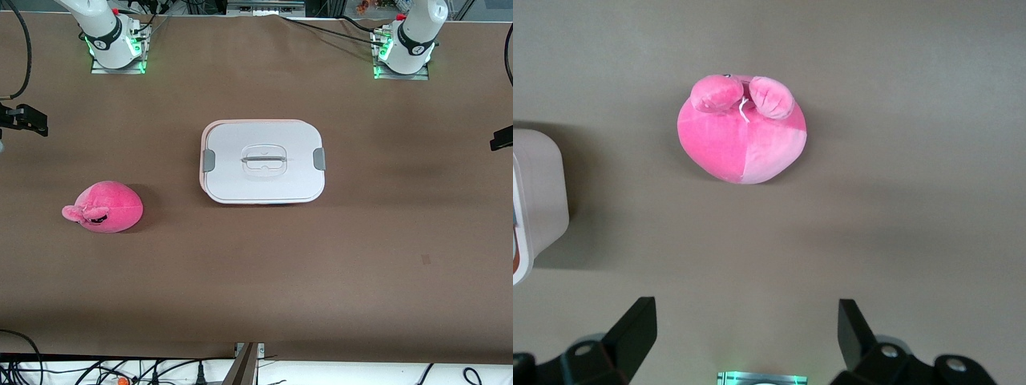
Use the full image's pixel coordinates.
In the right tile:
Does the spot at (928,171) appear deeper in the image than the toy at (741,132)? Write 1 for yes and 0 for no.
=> 1
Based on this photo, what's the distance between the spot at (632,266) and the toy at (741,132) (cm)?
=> 38.1 cm.
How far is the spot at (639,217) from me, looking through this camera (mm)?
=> 564 mm.
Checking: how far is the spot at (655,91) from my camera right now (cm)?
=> 50.4 cm.
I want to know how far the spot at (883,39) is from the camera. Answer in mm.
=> 487 mm.
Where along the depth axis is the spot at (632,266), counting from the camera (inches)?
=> 23.3 in.
